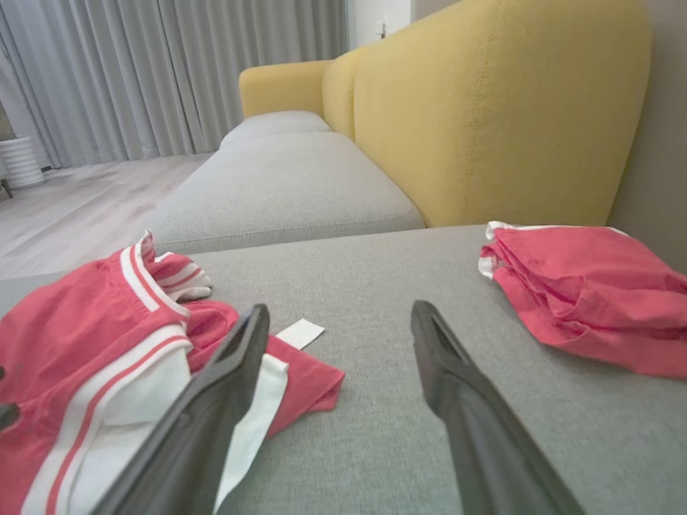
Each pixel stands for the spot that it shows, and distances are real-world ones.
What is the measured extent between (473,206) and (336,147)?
2.110 feet

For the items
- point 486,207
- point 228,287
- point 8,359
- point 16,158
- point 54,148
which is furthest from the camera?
point 54,148

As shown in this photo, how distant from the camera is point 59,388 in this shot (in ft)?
0.549

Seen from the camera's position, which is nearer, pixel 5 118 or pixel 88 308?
pixel 88 308

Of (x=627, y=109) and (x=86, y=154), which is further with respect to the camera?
(x=86, y=154)

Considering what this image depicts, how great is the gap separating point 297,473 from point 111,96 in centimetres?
398.1

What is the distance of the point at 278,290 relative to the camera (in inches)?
12.91

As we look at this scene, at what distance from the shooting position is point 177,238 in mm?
608

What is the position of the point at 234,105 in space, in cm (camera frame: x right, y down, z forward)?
(-102.3, -142.0, 338.7)

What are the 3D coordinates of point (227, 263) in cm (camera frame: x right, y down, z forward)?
(-13.3, 0.7, 40.0)

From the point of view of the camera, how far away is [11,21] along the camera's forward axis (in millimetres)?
2870

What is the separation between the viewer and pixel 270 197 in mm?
692

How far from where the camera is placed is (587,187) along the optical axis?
0.602 m

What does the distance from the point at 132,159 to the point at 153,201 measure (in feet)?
5.735

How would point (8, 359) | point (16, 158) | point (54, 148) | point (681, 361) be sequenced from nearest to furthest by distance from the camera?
1. point (8, 359)
2. point (681, 361)
3. point (16, 158)
4. point (54, 148)

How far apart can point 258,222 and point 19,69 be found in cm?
391.0

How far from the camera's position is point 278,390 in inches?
7.65

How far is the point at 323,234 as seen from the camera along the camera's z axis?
625 millimetres

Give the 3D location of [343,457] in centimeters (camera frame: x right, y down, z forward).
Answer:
(0.0, 11.0, 18.4)

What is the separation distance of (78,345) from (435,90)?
0.642 metres

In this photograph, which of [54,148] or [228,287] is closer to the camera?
[228,287]

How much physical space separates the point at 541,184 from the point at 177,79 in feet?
11.594

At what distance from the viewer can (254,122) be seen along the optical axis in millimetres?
2168
